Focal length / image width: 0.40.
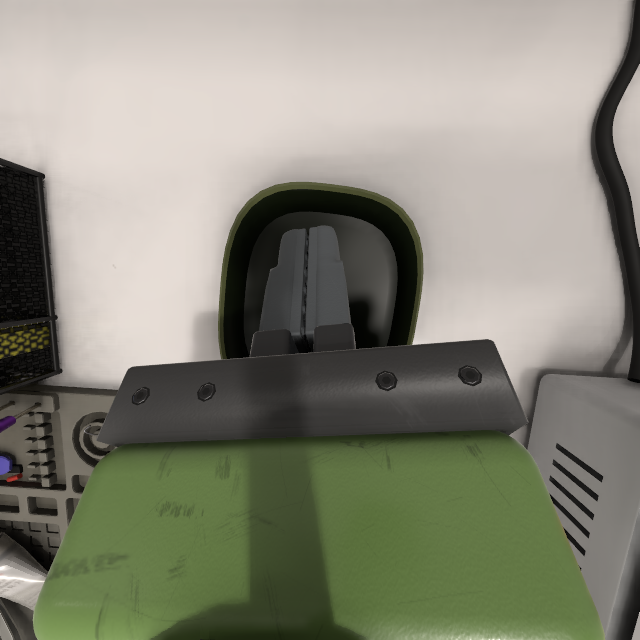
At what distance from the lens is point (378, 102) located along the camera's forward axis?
13.8 cm

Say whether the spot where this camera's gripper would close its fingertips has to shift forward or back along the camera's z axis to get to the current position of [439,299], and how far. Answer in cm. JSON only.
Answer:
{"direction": "forward", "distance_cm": 2.4}

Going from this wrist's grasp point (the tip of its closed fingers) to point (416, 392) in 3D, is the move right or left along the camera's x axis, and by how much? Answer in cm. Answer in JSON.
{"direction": "right", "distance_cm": 2.3}

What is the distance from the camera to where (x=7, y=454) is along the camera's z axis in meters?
0.171

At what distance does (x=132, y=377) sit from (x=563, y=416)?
18.3 cm

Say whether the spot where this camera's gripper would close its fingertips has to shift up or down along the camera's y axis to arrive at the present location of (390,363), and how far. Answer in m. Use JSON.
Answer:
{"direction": "down", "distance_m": 0.037}

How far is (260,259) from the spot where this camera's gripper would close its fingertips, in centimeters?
3.6

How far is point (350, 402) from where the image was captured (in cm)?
6.1

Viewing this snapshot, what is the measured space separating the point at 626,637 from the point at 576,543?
0.097ft

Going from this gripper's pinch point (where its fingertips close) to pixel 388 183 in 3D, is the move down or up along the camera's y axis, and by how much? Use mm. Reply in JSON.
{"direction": "up", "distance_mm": 44}

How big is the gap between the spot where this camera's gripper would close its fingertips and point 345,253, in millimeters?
25

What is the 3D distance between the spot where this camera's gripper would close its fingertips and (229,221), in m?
0.057

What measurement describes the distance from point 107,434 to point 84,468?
0.147 metres

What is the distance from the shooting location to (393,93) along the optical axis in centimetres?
13.8

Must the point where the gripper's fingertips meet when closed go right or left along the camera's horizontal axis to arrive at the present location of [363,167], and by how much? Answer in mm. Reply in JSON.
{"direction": "right", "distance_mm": 24}

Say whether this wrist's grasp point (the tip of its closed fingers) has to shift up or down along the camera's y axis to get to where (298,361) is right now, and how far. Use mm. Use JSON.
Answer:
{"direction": "down", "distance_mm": 37}

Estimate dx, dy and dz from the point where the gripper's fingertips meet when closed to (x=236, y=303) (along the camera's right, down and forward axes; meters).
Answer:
(-0.041, 0.018, 0.015)

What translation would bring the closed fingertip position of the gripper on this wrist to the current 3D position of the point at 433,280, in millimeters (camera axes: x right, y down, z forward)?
(63, 5, 22)

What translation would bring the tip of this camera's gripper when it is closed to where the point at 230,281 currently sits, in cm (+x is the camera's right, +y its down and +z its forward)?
(-4.2, 0.8, 0.8)

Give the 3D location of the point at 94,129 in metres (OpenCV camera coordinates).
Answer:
(-0.116, -0.098, 0.144)
